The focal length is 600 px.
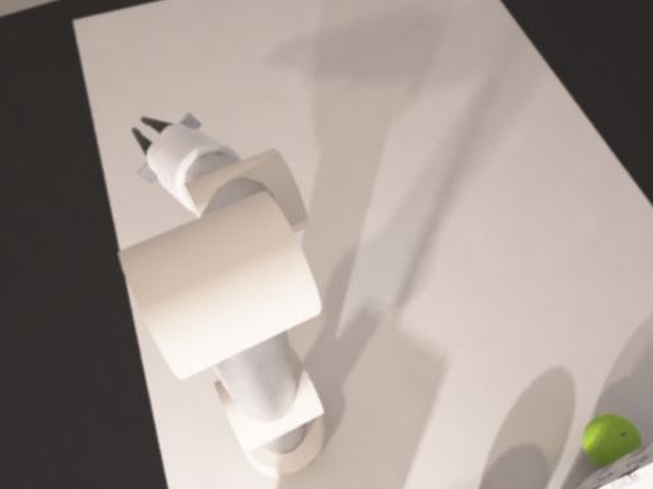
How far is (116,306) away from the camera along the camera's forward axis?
1818 millimetres

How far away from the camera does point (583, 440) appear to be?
66.8cm

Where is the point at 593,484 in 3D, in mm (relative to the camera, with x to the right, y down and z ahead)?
(258, 232, 557)

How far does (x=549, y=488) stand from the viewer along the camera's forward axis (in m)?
0.666

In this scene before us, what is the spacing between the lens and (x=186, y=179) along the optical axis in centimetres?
55.4

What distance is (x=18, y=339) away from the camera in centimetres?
177.6

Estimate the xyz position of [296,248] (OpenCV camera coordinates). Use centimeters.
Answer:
(-1.5, 0.2, 30.0)

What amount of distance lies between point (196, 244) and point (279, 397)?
226 mm

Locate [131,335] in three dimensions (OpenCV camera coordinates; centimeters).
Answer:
(-56.6, 26.6, 176.6)

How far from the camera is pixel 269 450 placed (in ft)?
2.178

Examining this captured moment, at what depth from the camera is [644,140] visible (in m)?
2.072

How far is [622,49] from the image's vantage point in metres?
2.314

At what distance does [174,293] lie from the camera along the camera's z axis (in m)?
0.287
